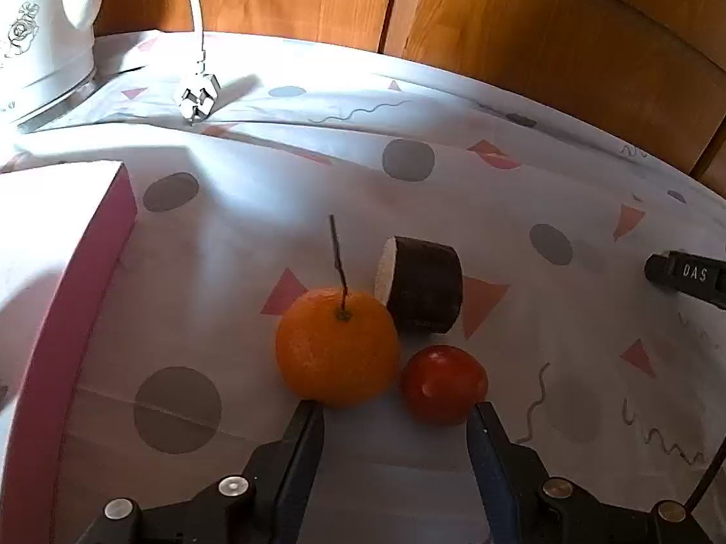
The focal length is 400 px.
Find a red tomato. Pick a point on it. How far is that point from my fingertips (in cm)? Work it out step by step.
Where the fingertips would meet: at (392, 410), depth ~ 13.1 cm
Red tomato: at (444, 384), depth ~ 12.7 cm
Forward = object depth - fingertip depth = 12.7 - 13.1 = -0.4 cm
Right of the fingertips ~ 1.7 cm
Down from the fingertips ~ -1.0 cm
Total distance = sqrt(forward**2 + right**2 + down**2) = sqrt((-0.4)**2 + 1.7**2 + (-1.0)**2) = 2.0 cm
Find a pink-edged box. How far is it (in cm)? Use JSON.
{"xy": [94, 269], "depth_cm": 12.1}
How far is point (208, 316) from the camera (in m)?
0.14
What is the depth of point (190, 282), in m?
0.15
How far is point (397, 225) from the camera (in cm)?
20.0
